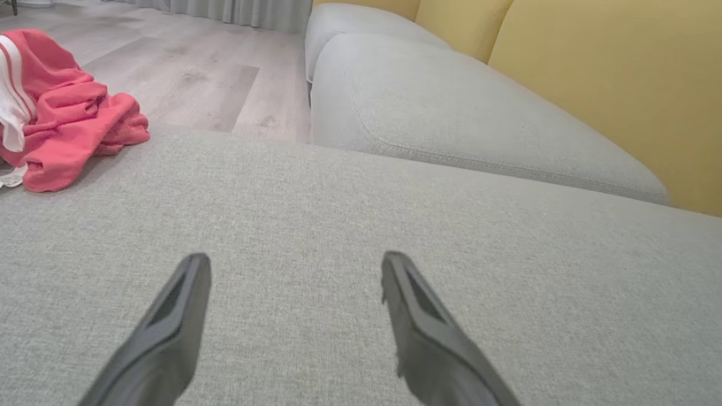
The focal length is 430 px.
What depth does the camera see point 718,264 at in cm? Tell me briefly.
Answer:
The camera's distance to point 718,264 comes out to 42.1 cm.
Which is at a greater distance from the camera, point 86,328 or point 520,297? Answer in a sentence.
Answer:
Of point 86,328 and point 520,297, the one with the larger depth is point 520,297.
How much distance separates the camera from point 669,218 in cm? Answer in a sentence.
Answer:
Seen from the camera, point 669,218 lies at a depth of 51.1 cm.
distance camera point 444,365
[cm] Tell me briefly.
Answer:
The range from the camera to point 444,365 is 7.6 cm.
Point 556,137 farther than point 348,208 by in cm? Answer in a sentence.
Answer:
The depth of point 556,137 exceeds that of point 348,208 by 46.5 cm.
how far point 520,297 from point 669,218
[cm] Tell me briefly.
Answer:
Between point 520,297 and point 669,218, the distance is 31.5 cm.
